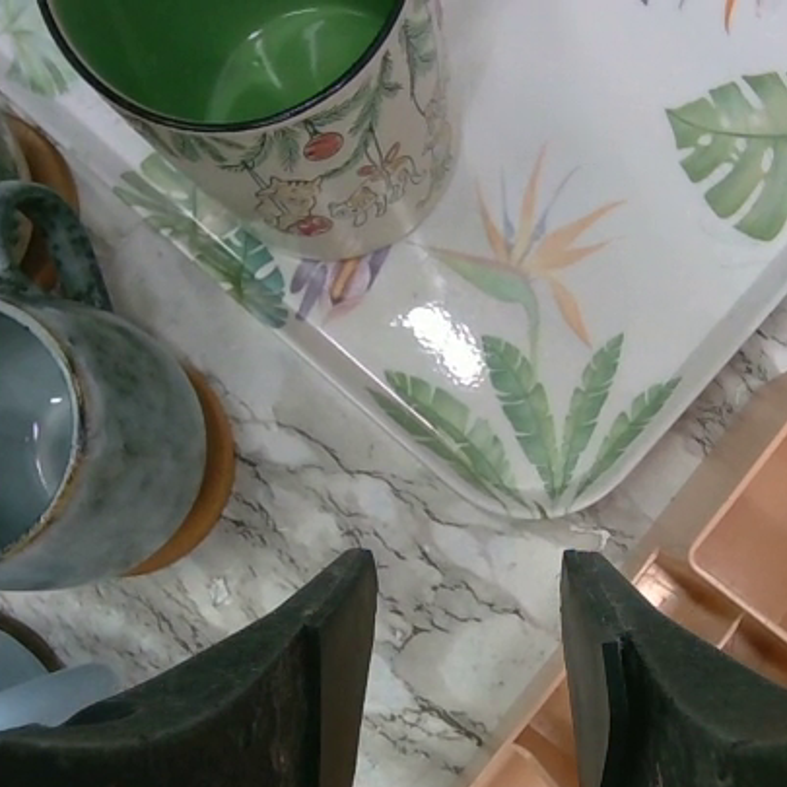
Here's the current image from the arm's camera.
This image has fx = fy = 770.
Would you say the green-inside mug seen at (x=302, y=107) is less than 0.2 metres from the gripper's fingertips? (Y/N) Y.
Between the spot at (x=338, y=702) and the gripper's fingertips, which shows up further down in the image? The spot at (x=338, y=702).
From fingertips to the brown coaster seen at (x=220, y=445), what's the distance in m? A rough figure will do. 0.18 metres.
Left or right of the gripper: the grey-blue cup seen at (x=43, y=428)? Left.
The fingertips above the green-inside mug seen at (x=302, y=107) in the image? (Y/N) N.
